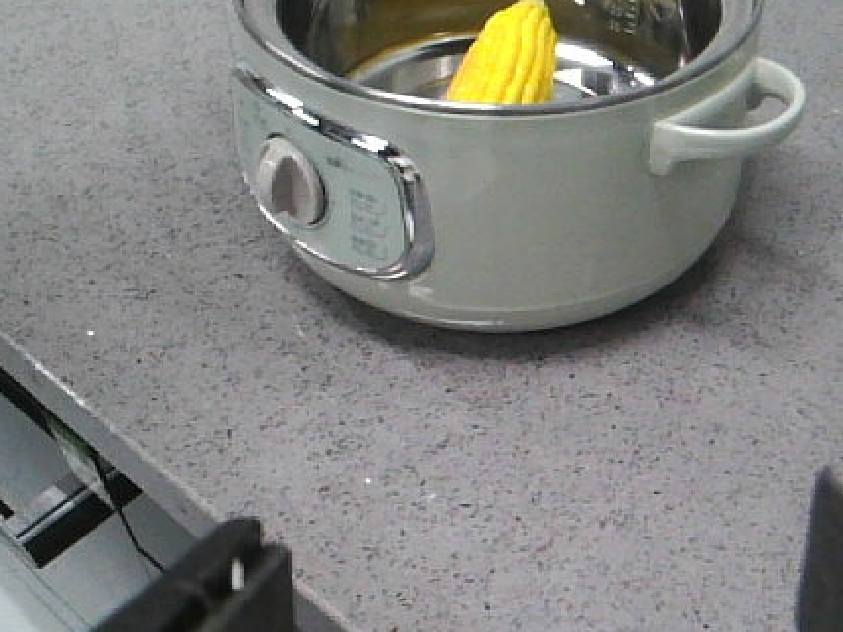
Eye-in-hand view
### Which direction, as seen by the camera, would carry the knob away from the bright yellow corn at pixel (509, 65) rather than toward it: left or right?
left

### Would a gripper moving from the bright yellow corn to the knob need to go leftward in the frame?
yes

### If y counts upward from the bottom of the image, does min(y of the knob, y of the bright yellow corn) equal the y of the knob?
yes

